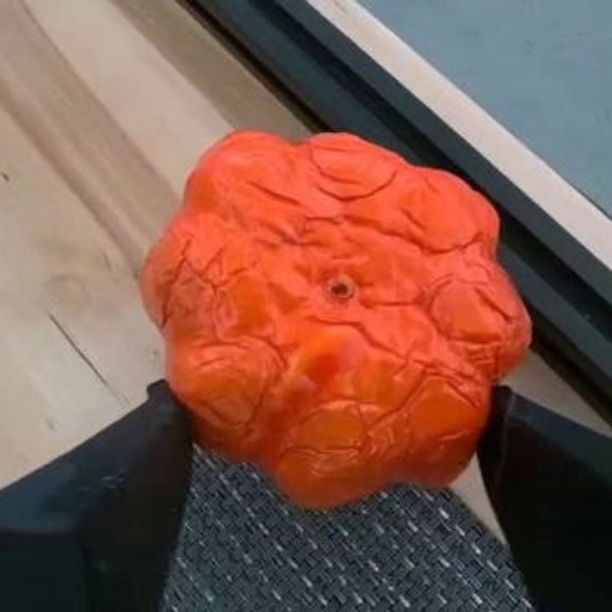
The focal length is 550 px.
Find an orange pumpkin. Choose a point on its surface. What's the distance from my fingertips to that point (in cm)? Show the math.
Where the fingertips would meet: at (342, 404), depth ≈ 10.9 cm
Orange pumpkin: at (335, 311), depth ≈ 9.3 cm
Ahead = object depth − fingertip depth = 9.3 − 10.9 = -1.6 cm
Right of the fingertips ≈ -0.3 cm
Down from the fingertips ≈ -1.8 cm
Total distance = √(ahead² + right² + down²) = √((-1.6)² + (-0.3)² + (-1.8)²) = 2.4 cm
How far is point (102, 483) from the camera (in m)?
0.065
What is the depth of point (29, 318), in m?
0.158
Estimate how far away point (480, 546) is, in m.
0.128
